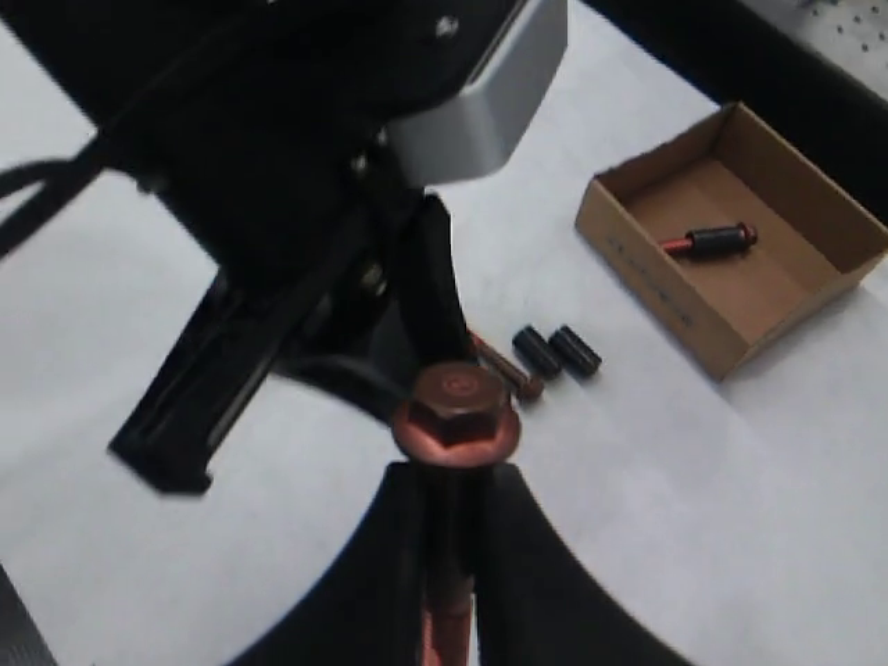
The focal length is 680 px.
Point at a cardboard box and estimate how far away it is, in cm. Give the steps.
Pixel: (648, 278)
Edge pixels: (645, 305), (805, 158)
Size in the image = √((805 − 645)² + (305 − 158)²) = 217 px
Physical size ≈ 15.6 cm
Distance = focal length × physical size / size in the image = 680 × 15.6 / 217 = 48.9 cm
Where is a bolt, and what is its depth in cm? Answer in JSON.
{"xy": [454, 415], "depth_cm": 9.6}
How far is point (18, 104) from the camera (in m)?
0.556
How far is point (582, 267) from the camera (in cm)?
48.8
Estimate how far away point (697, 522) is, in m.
0.397
